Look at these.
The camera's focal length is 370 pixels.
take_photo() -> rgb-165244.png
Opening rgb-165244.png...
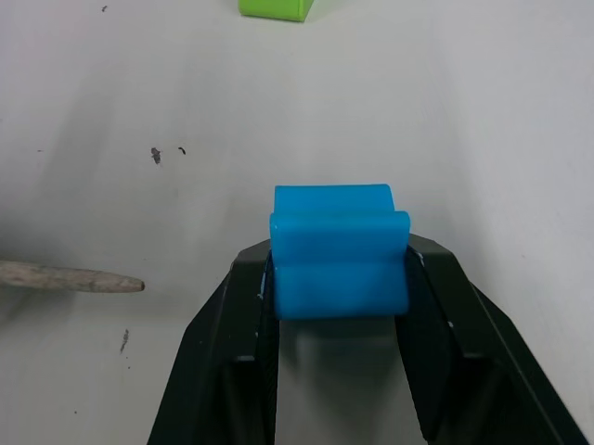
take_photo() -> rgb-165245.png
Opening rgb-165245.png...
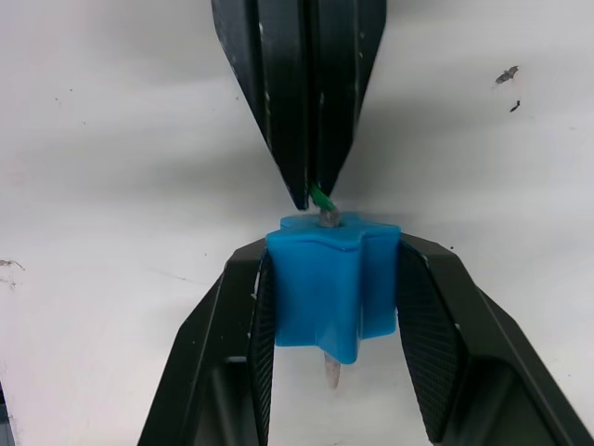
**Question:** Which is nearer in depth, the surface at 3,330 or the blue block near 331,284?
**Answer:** Going with the blue block near 331,284.

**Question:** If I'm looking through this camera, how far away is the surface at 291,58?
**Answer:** The camera is 6.8 centimetres from the surface at 291,58.

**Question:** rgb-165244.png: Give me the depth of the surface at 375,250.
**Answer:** Approximately 7.8 centimetres.

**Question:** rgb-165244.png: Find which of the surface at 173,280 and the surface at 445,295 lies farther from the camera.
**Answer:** The surface at 173,280 is farther.

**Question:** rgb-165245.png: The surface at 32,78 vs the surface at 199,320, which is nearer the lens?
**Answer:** I'd say the surface at 199,320.

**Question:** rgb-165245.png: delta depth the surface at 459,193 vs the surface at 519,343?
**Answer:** Around 4.7 centimetres, I think.

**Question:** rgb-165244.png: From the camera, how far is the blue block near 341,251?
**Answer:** It's about 7.8 centimetres away.

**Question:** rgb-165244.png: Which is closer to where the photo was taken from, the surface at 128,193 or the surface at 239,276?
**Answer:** It looks like the surface at 239,276 is nearer.

